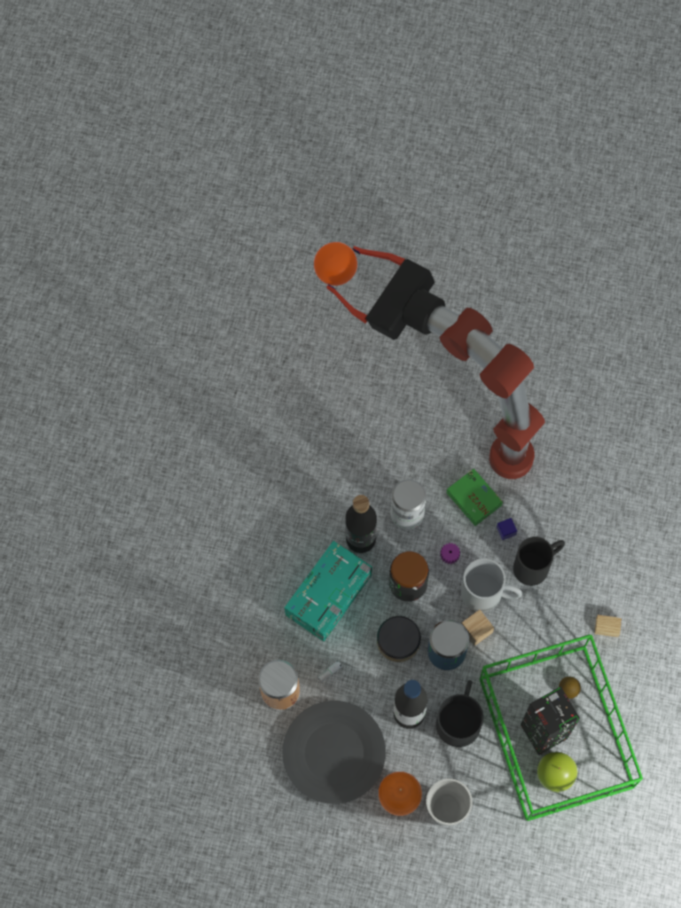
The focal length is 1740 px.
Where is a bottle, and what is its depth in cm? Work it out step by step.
Pixel: (361, 525)
Edge pixels: (346, 524), (376, 524)
Size in pixels = 376 - 346 = 30 px
Physical size ≈ 5.7 cm
Depth = focal length × physical size / size in pixels = 1740 × 5.7 / 30 = 330.6 cm
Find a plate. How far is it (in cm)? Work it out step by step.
Pixel: (333, 752)
Edge pixels: (282, 752), (385, 752)
Size in pixels = 385 - 282 = 103 px
Physical size ≈ 19.4 cm
Depth = focal length × physical size / size in pixels = 1740 × 19.4 / 103 = 327.7 cm
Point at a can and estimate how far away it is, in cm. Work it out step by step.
Pixel: (448, 645)
Edge pixels: (429, 640), (466, 649)
Size in pixels = √((466 - 429)² + (649 - 640)²) = 38 px
Physical size ≈ 7.1 cm
Depth = focal length × physical size / size in pixels = 1740 × 7.1 / 38 = 325.1 cm
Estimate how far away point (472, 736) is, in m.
3.21
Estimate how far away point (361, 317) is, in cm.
326.0
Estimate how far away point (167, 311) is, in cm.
359.6
